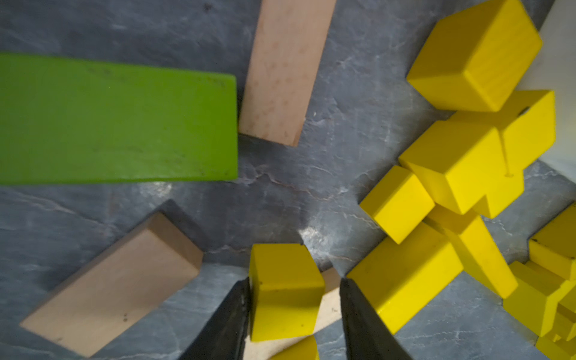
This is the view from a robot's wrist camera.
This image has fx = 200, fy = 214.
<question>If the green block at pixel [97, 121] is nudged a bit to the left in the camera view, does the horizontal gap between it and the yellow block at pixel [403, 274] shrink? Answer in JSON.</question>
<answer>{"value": "no"}</answer>
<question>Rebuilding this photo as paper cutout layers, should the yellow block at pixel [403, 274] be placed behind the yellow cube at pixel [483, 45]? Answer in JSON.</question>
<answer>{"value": "yes"}</answer>
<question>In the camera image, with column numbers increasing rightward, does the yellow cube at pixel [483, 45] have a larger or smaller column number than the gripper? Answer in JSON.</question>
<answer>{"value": "larger"}</answer>
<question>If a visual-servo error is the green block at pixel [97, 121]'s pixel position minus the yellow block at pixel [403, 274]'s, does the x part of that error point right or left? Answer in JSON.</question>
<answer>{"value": "left"}</answer>
